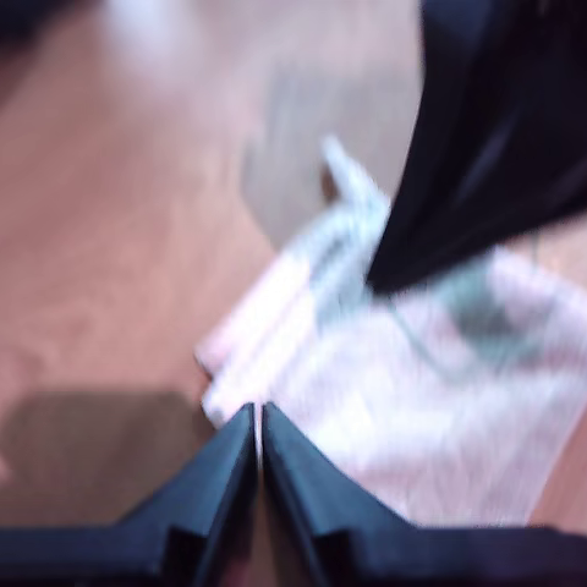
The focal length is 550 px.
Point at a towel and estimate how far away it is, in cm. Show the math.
Pixel: (444, 391)
Opposite edges: (263, 275), (558, 454)
Apparent size = sqrt((558 - 263)^2 + (454 - 275)^2) = 345 px
Actual size ≈ 15.7 cm
Distance = focal length * actual size / apparent size = 550 * 15.7 / 345 = 25.0 cm
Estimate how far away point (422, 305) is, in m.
0.278
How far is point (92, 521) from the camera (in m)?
0.232
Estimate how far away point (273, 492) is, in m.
0.107
